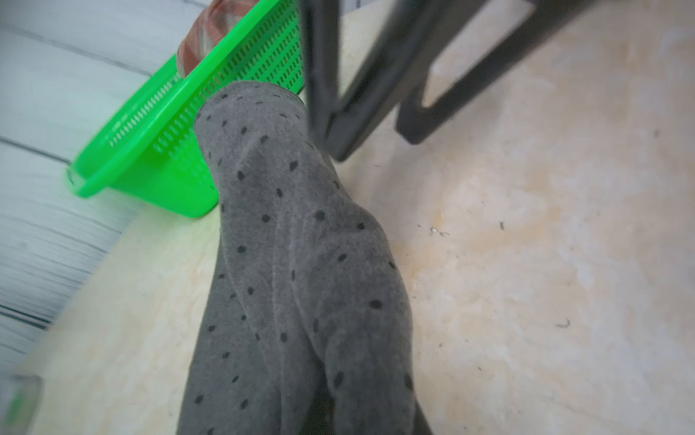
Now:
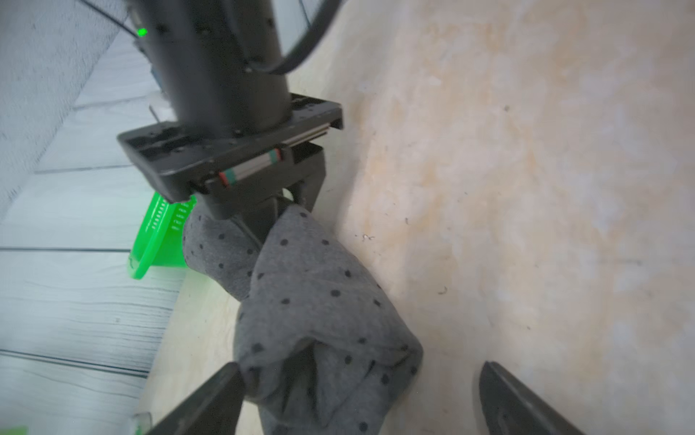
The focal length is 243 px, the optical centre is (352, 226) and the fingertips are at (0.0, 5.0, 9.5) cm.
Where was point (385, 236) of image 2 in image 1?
[467, 236]
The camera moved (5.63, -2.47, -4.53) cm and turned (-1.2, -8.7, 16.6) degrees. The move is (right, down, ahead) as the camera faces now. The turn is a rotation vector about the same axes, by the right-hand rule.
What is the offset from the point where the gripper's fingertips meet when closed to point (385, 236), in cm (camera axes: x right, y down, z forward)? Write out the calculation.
Same point in image 1: (467, 236)
Lens distortion: small
Without the rotation = (467, 236) rotated by (1.2, 8.7, -16.6) degrees = (513, 190)
Parallax in x = 513 - 385 = 128 px
Pixels from centre = 513 - 352 = 161 px
Depth = (focal length * move right - pixels from centre * move ahead) / parallax = (243 * 5.63 - 161 * (-4.53)) / 128 = (1368.09 - (-729.33)) / 128 = 2097.42 / 128 = 16.4 cm
Right of the camera = (x - centre x) * depth / focal length = (385 - 352) * 16.4 / 243 = 2.2 cm
Down from the camera = (y - centre y) * depth / focal length = (236 - 226) * 16.4 / 243 = 0.7 cm
Offset = (right, down, depth) - fingertips = (2.2, 0.7, 16.4) - (0.0, 5.0, 9.5) = (2.2, -4.3, 6.9) cm
Is that point where the fingertips would close? no
